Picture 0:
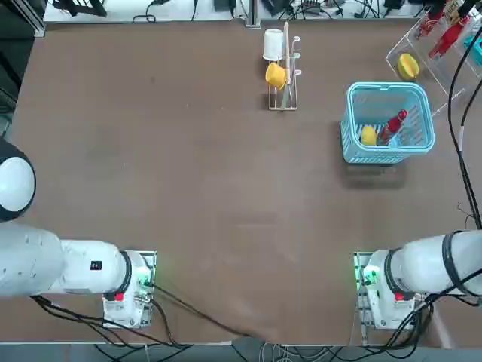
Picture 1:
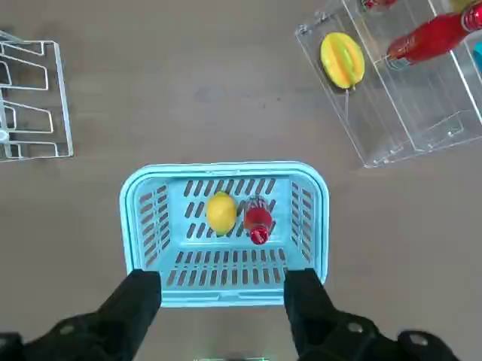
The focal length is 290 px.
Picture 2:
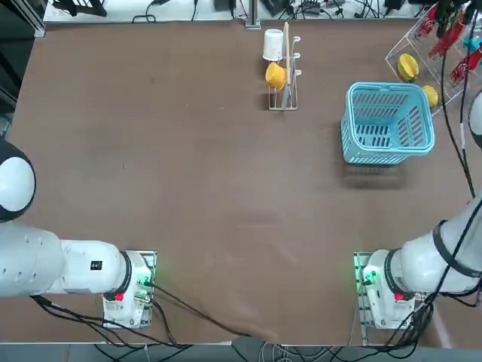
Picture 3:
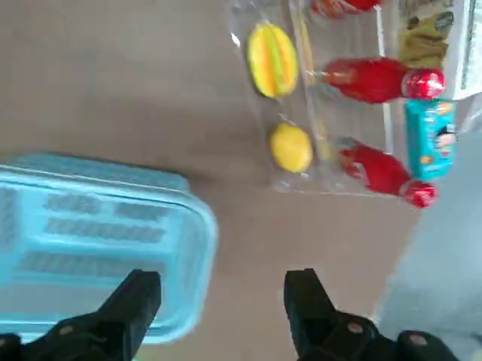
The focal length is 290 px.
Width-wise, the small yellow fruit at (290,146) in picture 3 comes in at 79 mm.
